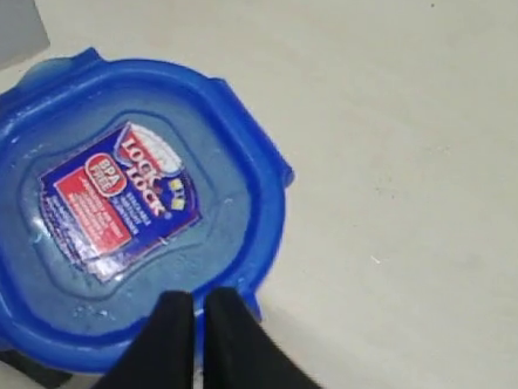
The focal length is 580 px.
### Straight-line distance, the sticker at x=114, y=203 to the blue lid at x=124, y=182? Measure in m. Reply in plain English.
The blue lid at x=124, y=182 lies at a distance from the sticker at x=114, y=203 of about 0.006 m.

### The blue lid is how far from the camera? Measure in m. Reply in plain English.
From the lens, the blue lid is about 0.141 m away.

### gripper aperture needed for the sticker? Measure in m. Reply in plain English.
The width of the sticker is 0.036 m.

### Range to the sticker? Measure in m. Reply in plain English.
In camera coordinates, the sticker has a depth of 0.139 m.

